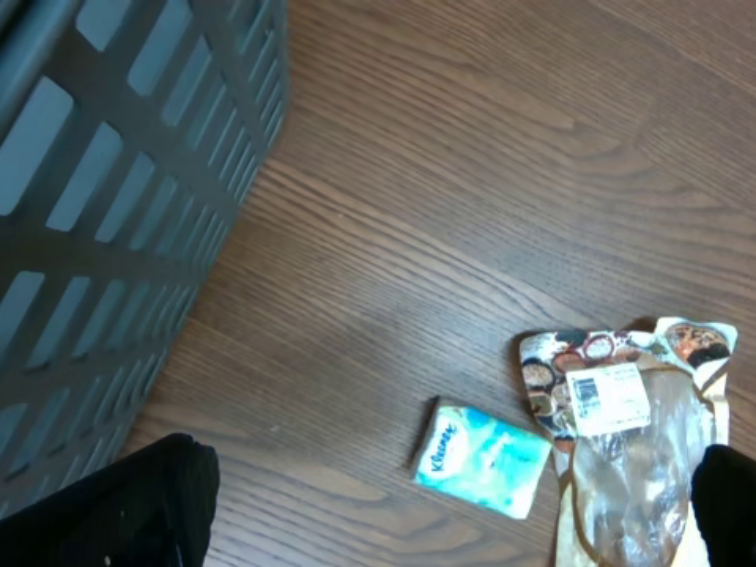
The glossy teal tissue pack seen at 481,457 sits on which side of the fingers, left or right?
Right.

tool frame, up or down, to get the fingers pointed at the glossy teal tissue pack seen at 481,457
Down.

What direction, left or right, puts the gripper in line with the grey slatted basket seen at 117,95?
Left.

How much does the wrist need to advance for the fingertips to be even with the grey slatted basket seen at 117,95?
Roughly 6.2 centimetres.

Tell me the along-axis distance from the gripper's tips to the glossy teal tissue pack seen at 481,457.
Roughly 16.1 centimetres.

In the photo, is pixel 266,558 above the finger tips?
No.

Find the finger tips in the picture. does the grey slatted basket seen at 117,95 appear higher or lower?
Higher.

